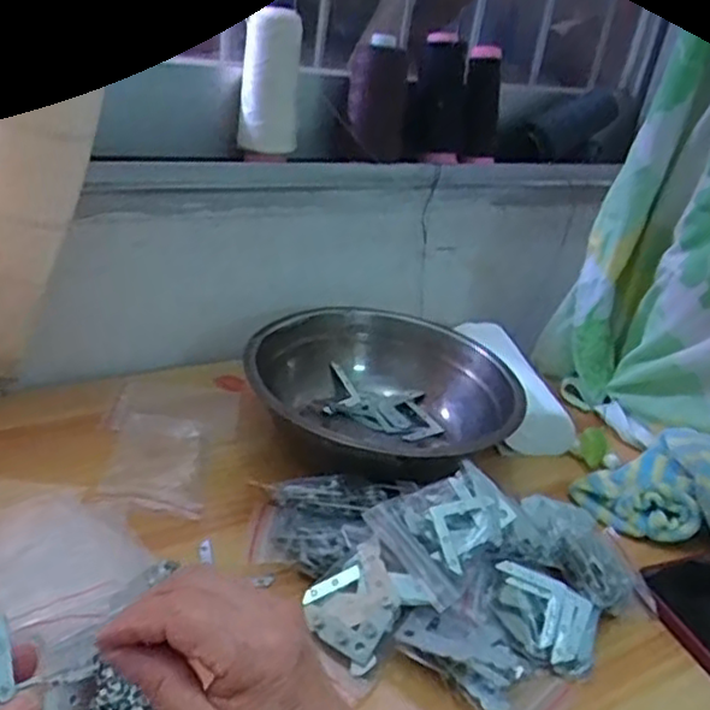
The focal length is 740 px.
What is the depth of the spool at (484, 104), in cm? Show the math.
Edges: (486, 44), (478, 162)
Real span ~ 11.8 cm
Span in the image = sqrt((486 - 478)**2 + (162 - 44)**2) = 118 px
Distance = focal length * real span / span in the image = 740 * 11.8 / 118 = 74.0 cm
